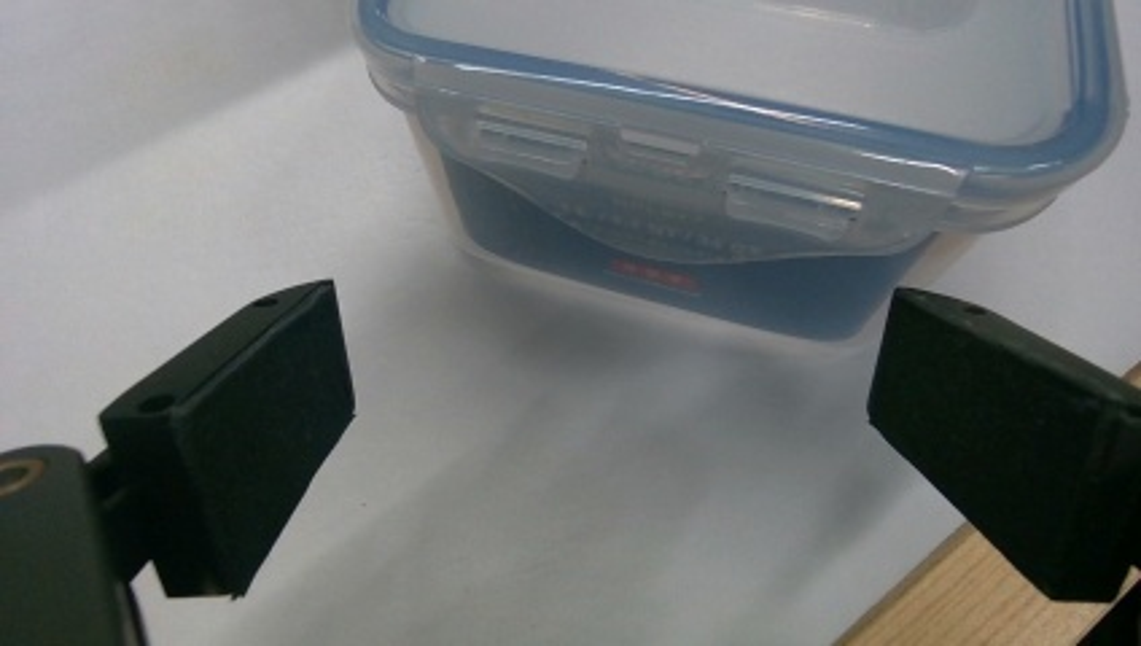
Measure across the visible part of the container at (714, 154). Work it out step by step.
Real size ≈ 11.2 cm
Edges: (439, 169), (1093, 169)
Size in pixels = 1093 - 439 = 654 px
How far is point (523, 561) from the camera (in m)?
0.119
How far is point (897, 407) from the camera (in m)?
0.090
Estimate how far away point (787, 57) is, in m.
0.189
